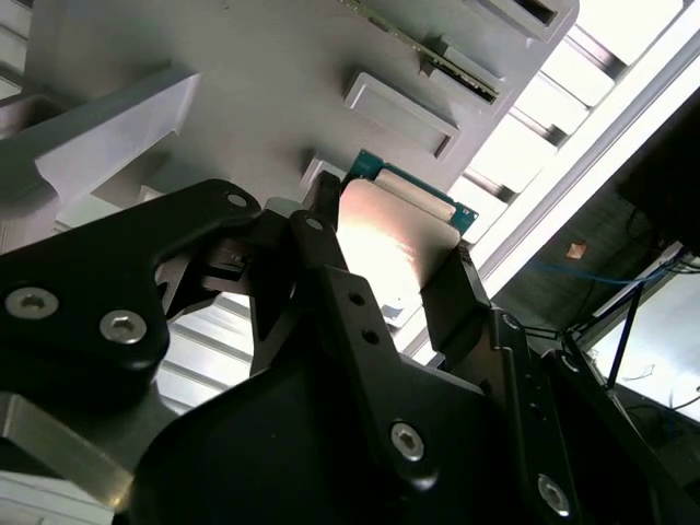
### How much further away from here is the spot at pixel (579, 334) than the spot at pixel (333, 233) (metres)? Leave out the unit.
1.117

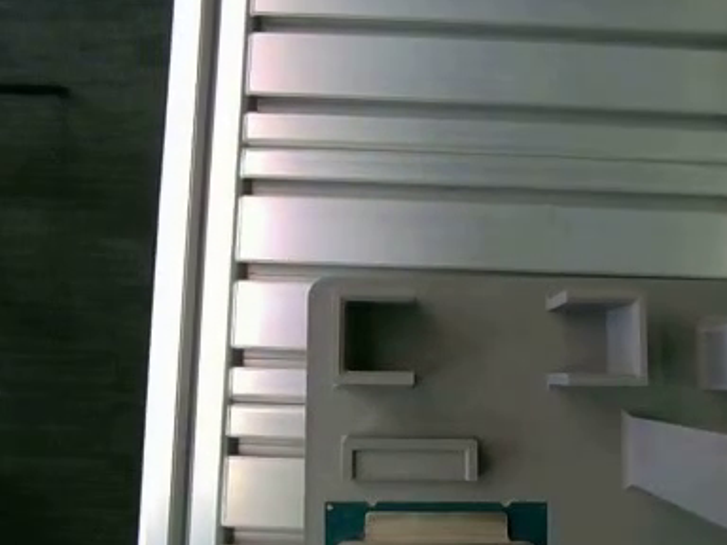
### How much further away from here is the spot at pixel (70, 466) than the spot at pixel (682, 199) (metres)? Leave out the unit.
0.824

